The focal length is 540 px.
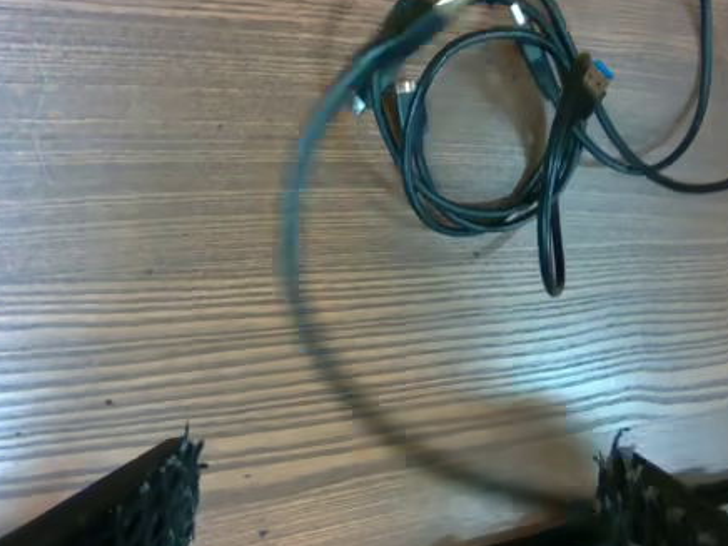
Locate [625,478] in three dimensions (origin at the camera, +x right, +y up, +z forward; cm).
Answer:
(4.2, -3.3, 8.4)

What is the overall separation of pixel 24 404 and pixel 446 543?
28.4 centimetres

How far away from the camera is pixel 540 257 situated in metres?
0.333

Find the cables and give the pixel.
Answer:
[481, 137]

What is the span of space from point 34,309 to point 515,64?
0.279 m

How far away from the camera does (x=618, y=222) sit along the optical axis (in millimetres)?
349

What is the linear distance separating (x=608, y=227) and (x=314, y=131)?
0.667ft

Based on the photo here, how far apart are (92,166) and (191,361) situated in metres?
0.109

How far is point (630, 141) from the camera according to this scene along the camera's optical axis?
13.14 inches

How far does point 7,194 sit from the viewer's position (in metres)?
0.254

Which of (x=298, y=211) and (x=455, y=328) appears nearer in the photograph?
(x=298, y=211)

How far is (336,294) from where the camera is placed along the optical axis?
0.310 m

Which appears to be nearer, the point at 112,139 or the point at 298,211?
the point at 112,139

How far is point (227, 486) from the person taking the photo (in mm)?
325

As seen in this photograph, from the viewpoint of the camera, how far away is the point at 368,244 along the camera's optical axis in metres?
0.306

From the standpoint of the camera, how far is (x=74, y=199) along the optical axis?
26.2 centimetres

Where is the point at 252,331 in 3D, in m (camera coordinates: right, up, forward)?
(-0.060, -0.032, 0.303)

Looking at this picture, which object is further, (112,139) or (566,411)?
(566,411)
